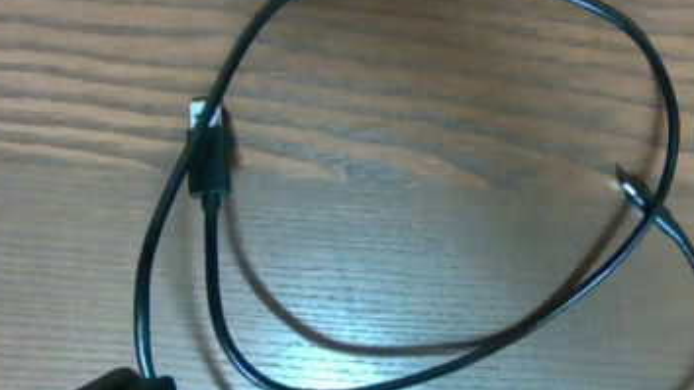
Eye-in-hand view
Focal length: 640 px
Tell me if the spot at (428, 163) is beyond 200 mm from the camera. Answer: Yep.
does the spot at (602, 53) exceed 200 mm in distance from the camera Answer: Yep.
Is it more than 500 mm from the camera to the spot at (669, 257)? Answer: Nope.
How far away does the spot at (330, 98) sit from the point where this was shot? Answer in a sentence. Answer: The spot at (330, 98) sits 266 mm from the camera.
